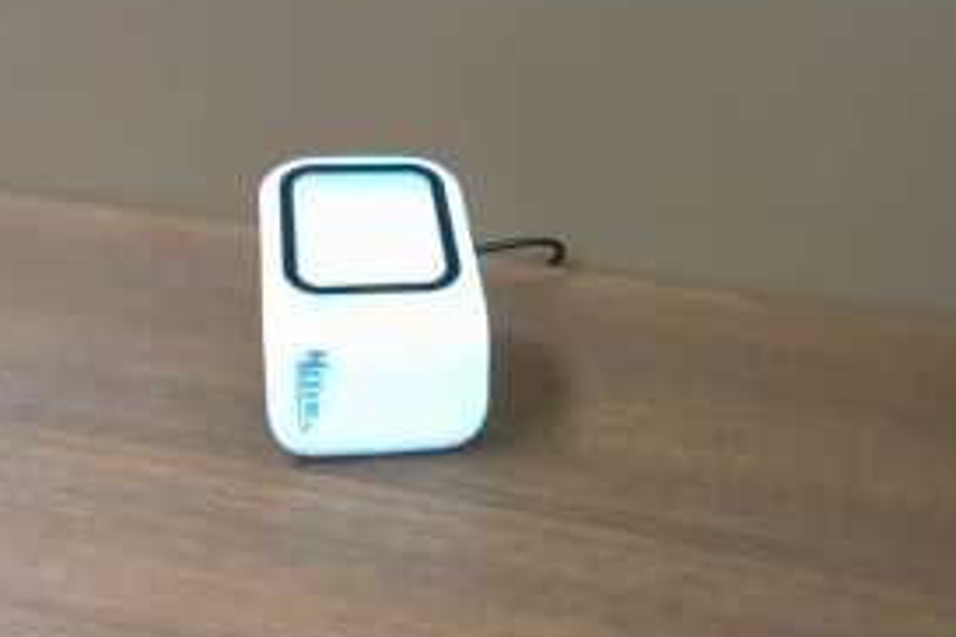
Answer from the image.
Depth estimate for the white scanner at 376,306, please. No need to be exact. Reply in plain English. The white scanner at 376,306 has a depth from the camera of 45 cm.
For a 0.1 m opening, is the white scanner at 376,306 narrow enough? yep
